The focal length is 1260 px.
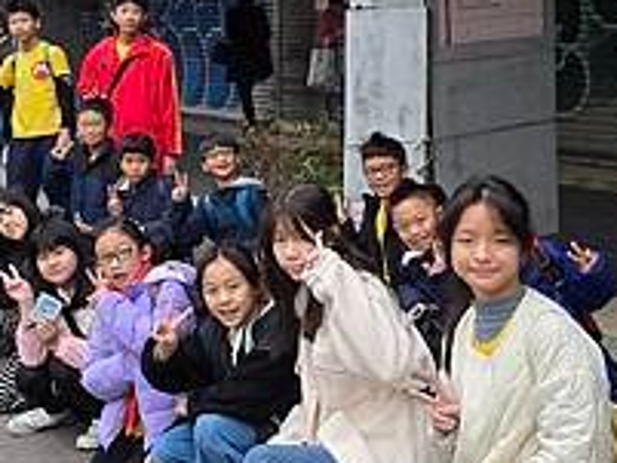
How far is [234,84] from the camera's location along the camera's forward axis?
1468 cm

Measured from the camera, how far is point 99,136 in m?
6.68

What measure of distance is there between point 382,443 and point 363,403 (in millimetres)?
122

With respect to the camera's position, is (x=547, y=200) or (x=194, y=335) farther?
(x=547, y=200)

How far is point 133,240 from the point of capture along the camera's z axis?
4.50 m

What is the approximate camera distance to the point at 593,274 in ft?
14.1

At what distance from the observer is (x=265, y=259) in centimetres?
386

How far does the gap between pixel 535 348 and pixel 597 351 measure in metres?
0.20

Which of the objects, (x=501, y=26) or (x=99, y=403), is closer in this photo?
(x=99, y=403)

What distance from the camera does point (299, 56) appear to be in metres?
14.7

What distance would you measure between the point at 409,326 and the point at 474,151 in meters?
2.65

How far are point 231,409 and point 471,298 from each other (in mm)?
914

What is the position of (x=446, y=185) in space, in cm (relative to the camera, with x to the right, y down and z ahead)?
(65, -22, 609)

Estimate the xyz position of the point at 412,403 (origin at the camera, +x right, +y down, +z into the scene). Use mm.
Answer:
(288, 480, 3573)

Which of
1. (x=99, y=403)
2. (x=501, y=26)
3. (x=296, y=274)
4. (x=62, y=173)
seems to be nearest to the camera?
(x=296, y=274)

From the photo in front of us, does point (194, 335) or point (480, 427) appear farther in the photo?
point (194, 335)

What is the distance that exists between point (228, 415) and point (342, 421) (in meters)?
0.49

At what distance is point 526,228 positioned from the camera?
3162 millimetres

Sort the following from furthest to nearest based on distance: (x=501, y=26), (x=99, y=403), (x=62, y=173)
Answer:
(x=62, y=173), (x=501, y=26), (x=99, y=403)

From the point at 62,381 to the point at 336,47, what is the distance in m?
8.23

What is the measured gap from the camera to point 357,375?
11.6ft

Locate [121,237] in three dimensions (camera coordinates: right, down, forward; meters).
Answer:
(-0.67, 0.02, 4.48)

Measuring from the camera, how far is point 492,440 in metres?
3.19
